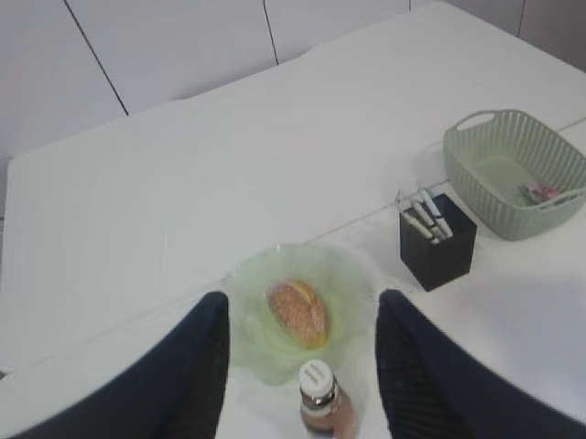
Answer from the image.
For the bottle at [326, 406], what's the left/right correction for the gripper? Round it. 0.03 metres right
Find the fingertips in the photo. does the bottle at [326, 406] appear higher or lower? lower
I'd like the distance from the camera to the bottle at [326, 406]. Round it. 0.44 metres
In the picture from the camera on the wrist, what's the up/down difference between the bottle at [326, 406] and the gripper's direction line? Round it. 0.27 metres down
